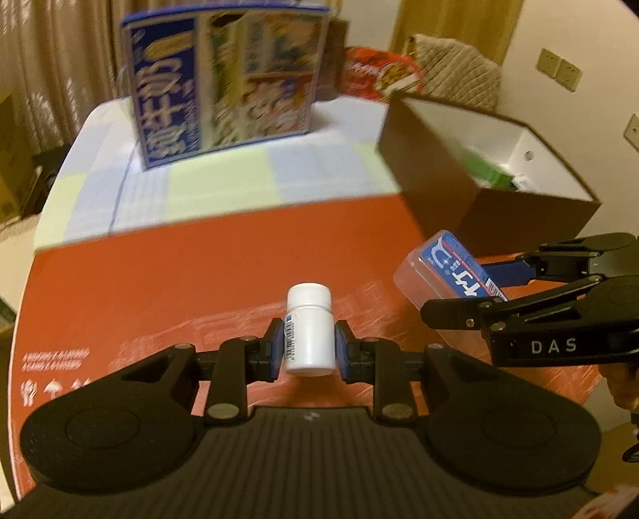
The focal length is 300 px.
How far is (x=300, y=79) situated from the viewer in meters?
0.388

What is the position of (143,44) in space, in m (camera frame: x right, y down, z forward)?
(-0.192, -0.241, 0.238)

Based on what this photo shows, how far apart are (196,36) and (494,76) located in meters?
0.920

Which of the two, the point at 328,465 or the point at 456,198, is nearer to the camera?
the point at 328,465

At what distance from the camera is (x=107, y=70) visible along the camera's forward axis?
0.946 metres

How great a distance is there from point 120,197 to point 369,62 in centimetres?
58.3

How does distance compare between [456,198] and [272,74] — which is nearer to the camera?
[456,198]

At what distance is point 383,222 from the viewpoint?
37.2 centimetres

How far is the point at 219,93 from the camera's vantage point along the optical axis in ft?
1.133

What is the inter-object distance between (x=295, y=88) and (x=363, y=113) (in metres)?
0.231

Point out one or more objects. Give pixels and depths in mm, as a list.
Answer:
- dark open box (479,168): 445 mm
- floss-pick box (451,267): 161 mm
- large blue milk carton (224,80): 335 mm
- red cardboard sheet (167,279): 275 mm
- checked cloth (199,184): 368 mm
- red snack bag (375,76): 591 mm

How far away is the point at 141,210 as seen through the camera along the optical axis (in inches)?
12.87

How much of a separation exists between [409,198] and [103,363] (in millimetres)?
410

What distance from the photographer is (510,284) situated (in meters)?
0.171

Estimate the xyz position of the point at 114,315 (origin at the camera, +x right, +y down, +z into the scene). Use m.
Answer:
(-0.190, 0.060, 0.239)

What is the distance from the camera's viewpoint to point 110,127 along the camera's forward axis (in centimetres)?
44.2

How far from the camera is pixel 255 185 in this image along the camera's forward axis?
0.380 meters

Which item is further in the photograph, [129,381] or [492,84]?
[492,84]
